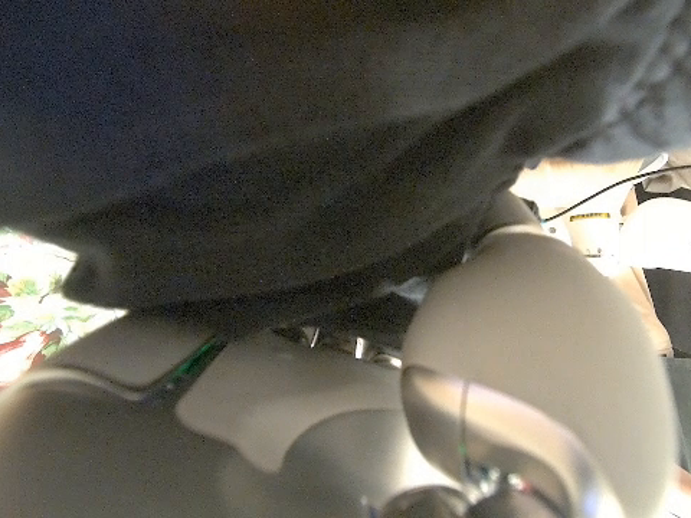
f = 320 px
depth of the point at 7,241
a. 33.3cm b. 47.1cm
b.
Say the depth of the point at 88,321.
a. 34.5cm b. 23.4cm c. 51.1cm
c.
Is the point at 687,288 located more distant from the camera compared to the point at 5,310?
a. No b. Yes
b.
